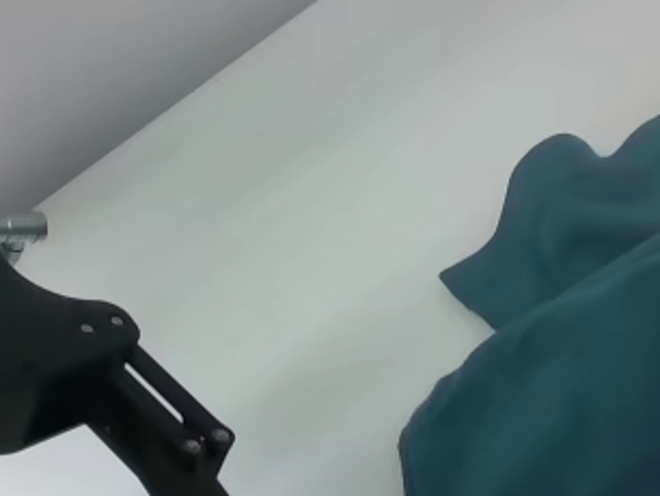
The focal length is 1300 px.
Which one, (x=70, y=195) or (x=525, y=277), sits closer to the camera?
(x=525, y=277)

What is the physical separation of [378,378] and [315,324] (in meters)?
0.055

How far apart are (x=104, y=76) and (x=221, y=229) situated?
228 millimetres

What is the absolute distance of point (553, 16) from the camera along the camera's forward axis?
2.043ft

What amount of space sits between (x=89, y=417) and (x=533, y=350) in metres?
0.193

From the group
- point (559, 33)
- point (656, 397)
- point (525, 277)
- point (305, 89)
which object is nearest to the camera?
point (656, 397)

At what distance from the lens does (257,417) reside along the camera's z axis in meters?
0.495

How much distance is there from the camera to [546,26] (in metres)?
0.617

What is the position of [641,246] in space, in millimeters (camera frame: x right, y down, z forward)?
(104, 0, 450)

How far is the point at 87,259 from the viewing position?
679mm

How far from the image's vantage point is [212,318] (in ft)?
1.864

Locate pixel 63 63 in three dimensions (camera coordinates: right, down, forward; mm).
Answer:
(-164, -113, 804)

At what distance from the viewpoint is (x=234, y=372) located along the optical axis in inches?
20.74

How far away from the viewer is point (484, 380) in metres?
0.437

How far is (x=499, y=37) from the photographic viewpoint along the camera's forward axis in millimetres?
634

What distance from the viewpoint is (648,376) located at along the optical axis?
1.337 ft

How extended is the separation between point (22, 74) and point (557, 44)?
350mm

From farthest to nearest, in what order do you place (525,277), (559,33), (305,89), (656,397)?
(305,89) > (559,33) > (525,277) > (656,397)

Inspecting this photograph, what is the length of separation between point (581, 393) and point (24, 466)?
25.6cm

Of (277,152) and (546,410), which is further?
(277,152)

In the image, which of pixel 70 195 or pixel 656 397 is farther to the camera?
pixel 70 195

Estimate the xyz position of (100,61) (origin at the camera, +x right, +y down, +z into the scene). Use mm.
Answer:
(-142, -116, 811)

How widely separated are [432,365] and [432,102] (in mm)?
187
